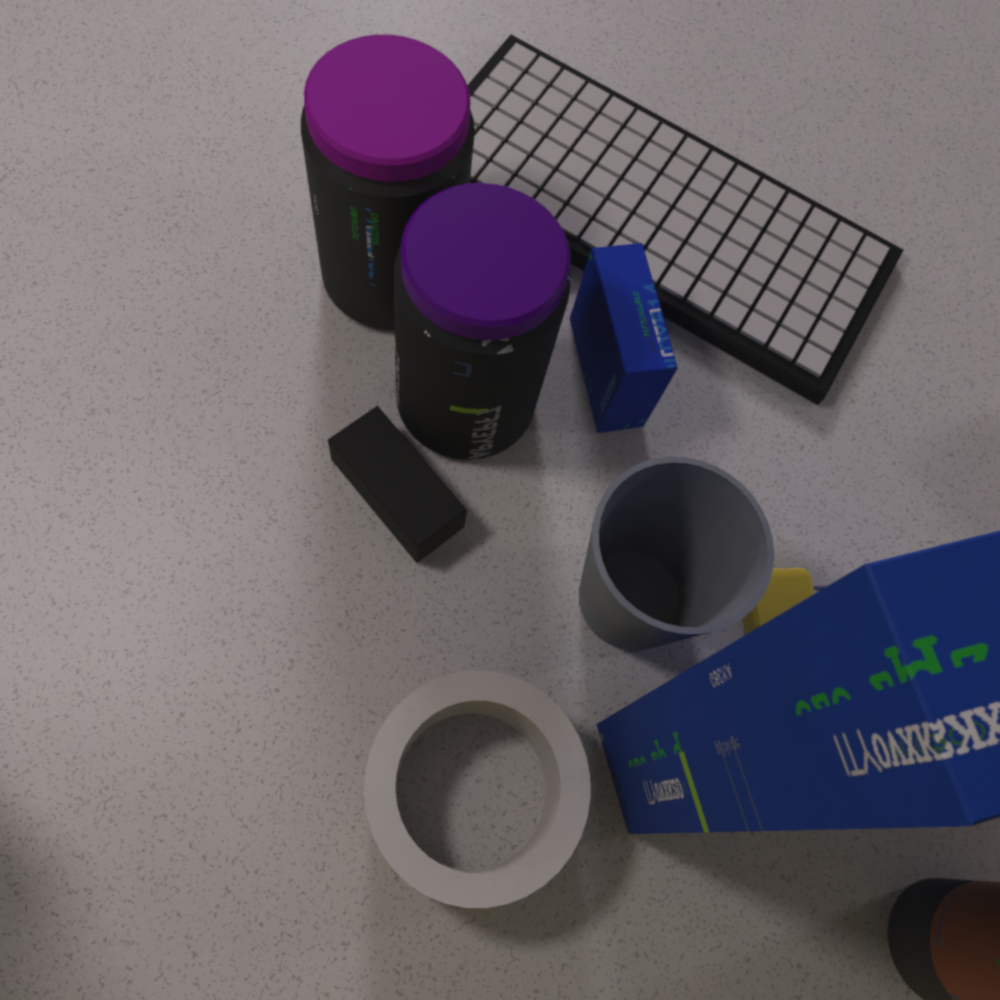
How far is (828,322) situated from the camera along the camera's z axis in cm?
56.7

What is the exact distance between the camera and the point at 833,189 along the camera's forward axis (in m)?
0.62

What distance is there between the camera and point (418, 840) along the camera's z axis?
0.45m

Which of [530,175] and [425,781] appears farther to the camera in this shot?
[530,175]

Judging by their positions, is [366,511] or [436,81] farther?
[366,511]

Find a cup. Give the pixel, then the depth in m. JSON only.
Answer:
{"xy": [673, 555], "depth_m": 0.499}

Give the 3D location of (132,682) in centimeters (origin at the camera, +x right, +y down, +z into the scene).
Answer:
(-18.7, 9.3, 46.6)

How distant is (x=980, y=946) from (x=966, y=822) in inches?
10.25

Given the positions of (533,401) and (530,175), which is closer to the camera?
(533,401)

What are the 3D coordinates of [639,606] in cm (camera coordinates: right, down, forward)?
(7.7, 5.8, 50.3)

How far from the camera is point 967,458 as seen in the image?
0.56 meters

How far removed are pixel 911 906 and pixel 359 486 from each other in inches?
13.80

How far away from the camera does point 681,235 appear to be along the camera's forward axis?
1.890ft

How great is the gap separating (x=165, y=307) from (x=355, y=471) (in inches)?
6.53

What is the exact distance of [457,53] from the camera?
2.072 feet

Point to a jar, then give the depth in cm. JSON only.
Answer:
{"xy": [476, 317], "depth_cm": 39.0}

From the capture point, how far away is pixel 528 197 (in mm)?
415

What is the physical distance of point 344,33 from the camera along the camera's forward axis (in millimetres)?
628

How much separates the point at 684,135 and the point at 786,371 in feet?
0.59
